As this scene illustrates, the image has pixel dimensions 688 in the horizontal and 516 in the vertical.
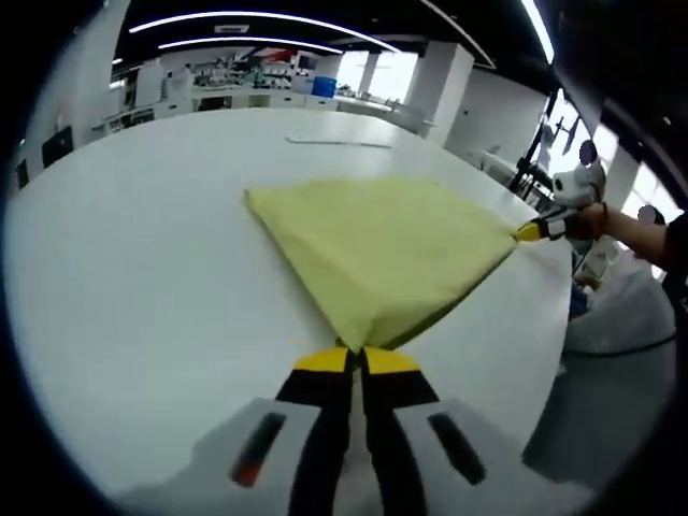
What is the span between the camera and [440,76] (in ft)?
10.687

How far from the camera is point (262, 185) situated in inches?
10.53

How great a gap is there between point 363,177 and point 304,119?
0.511m

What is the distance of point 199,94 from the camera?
1.445m

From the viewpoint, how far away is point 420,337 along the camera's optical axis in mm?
154

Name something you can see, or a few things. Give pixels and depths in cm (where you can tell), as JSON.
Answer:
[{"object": "garment", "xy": [382, 253], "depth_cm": 20.6}, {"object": "bench", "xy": [129, 257]}]

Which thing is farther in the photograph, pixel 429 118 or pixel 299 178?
pixel 429 118

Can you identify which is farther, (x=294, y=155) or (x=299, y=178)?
(x=294, y=155)

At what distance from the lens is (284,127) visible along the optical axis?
539 millimetres

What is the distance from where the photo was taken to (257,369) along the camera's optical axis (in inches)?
4.38

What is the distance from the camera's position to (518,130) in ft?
10.984

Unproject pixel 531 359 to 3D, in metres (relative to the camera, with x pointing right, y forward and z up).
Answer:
(0.174, 0.152, -0.105)

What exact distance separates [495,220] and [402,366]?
1.273ft

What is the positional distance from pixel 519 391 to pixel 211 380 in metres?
0.229

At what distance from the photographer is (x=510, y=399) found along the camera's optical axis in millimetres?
120

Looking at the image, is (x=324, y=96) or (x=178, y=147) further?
(x=324, y=96)

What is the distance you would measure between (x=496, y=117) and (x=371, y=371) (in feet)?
18.541

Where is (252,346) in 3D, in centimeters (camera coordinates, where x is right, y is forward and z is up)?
(-6.3, 12.1, -5.8)
